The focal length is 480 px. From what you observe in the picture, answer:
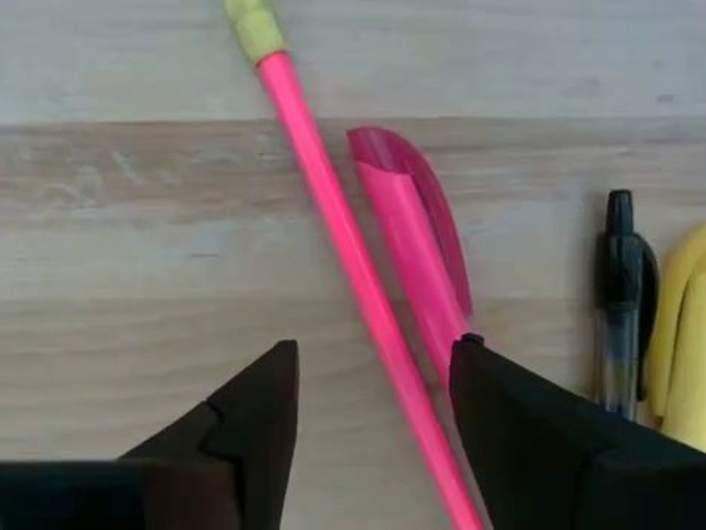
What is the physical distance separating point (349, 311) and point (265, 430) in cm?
6.5

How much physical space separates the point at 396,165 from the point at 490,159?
26 millimetres

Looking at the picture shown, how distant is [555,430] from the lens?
67mm

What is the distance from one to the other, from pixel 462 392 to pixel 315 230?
5.9 cm

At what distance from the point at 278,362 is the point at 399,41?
3.47 inches

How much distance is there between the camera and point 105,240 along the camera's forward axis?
132mm

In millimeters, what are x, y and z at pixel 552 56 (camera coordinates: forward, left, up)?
(125, -51, 53)

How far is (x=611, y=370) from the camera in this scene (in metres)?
0.133

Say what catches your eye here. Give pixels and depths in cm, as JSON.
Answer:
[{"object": "thin pink pencil", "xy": [343, 252], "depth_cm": 12.8}, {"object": "pink pen", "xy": [416, 234], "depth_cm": 12.4}, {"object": "black pen", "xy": [622, 318], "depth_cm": 12.9}, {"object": "yellow pen", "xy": [702, 339], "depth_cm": 12.6}]

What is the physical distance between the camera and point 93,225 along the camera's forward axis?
132 mm

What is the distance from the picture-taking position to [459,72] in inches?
4.96

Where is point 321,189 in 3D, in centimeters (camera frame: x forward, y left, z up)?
(12.5, 0.9, 2.0)

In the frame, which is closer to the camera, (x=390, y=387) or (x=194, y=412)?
(x=194, y=412)

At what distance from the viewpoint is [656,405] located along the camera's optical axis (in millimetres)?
132

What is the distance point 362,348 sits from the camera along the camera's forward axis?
0.135 meters

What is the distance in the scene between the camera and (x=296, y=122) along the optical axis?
0.124 m
